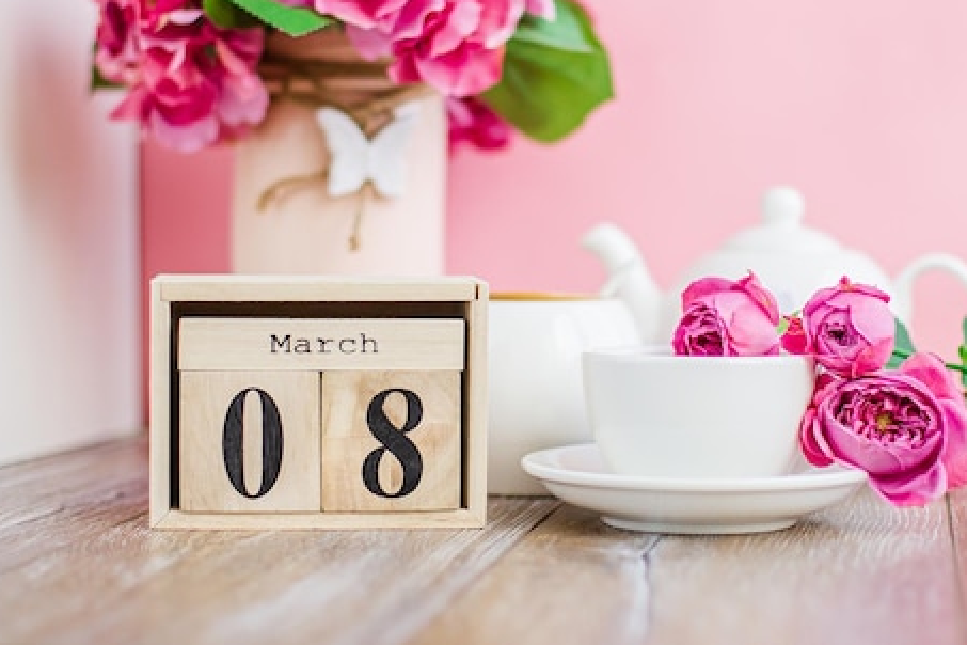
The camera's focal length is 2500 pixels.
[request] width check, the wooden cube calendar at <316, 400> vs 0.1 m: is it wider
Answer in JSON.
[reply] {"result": true}
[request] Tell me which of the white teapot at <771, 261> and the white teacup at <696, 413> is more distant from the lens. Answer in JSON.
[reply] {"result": "white teapot"}
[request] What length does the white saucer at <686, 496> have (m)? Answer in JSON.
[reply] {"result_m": 0.141}
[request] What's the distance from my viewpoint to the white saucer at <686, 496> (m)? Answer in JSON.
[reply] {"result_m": 1.068}
